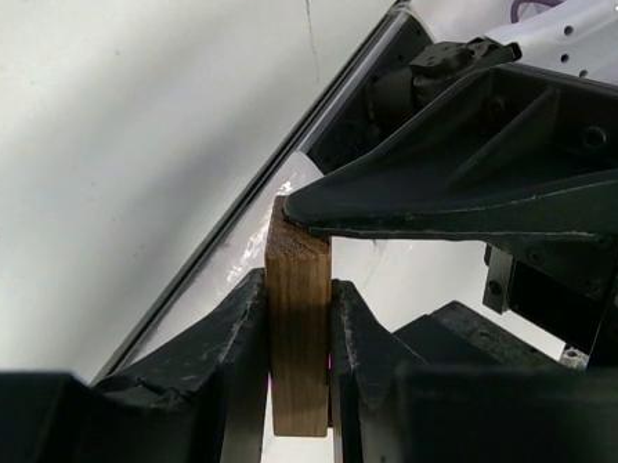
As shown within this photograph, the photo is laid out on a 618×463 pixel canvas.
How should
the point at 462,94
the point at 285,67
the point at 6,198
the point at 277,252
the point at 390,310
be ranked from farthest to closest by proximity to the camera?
the point at 390,310, the point at 285,67, the point at 6,198, the point at 462,94, the point at 277,252

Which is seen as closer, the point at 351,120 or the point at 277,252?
the point at 277,252

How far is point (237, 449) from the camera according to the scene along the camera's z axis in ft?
0.296

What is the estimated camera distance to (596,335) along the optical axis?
0.165 metres

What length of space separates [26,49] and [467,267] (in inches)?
18.86

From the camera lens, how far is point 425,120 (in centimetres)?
14.5

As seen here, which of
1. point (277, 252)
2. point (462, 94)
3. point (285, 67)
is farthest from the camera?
point (285, 67)

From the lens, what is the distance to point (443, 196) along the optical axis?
126 millimetres

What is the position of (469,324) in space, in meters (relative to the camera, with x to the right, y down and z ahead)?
(0.056, 0.032, 0.188)

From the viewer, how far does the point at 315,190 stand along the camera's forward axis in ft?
0.433

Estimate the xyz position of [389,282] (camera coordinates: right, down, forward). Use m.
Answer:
(0.080, 0.051, 0.542)

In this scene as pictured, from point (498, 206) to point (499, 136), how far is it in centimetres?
2.4

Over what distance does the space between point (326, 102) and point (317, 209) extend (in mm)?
385

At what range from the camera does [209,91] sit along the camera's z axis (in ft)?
1.387

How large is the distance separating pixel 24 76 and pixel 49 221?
9.3cm

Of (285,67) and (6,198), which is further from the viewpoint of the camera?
(285,67)

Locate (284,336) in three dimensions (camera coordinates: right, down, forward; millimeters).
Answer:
(-6, 25, 132)

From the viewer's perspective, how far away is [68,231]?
0.363 metres

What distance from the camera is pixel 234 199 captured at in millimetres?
438

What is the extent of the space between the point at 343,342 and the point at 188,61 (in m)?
0.362

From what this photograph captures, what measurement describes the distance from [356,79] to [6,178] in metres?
0.302

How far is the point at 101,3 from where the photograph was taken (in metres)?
0.372
